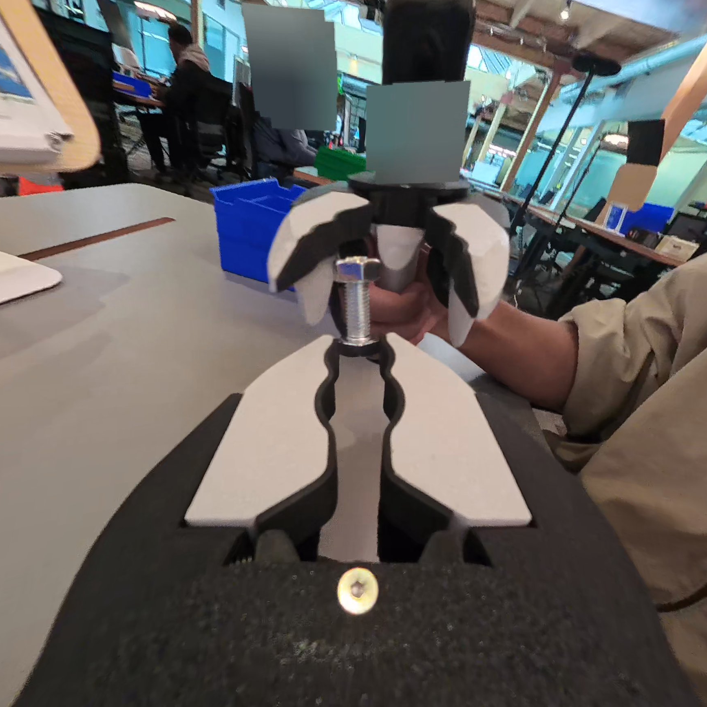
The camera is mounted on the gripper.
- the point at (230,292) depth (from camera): 0.42 m
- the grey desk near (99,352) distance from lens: 0.28 m
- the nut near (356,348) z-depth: 0.13 m
